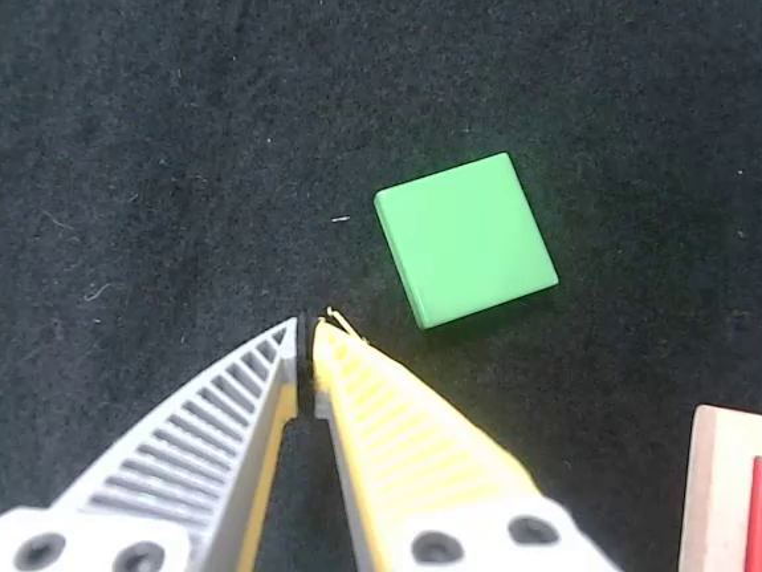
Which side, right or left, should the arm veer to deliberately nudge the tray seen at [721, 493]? right
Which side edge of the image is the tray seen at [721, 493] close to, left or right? right
